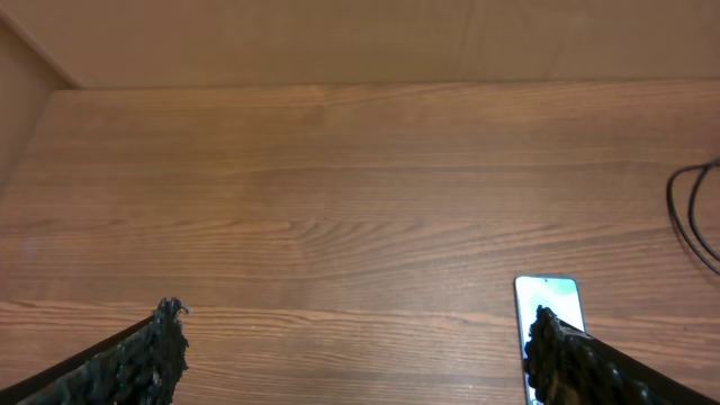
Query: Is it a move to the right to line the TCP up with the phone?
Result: yes
